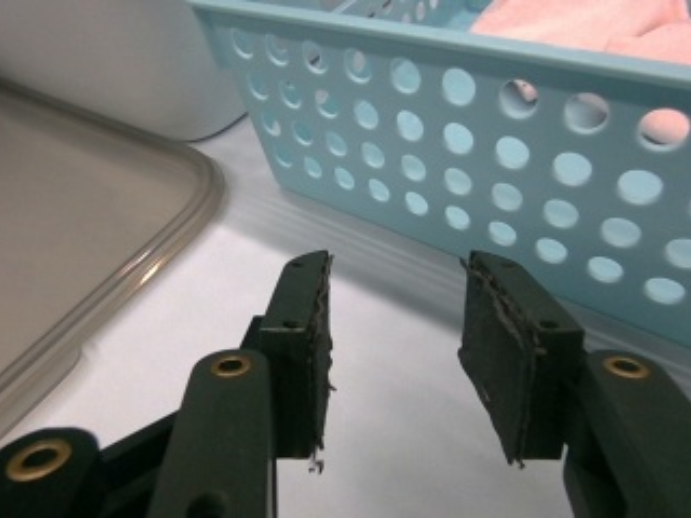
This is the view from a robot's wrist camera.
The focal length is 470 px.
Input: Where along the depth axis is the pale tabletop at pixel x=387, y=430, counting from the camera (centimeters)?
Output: 13.2 centimeters.
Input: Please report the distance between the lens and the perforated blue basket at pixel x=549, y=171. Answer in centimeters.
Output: 11.5 centimeters.
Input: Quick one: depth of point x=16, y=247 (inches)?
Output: 8.1 inches.
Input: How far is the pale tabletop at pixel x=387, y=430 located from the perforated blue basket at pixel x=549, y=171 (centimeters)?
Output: 8.2 centimeters.
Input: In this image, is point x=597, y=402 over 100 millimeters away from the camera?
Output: No.
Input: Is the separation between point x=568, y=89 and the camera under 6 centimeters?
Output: No.
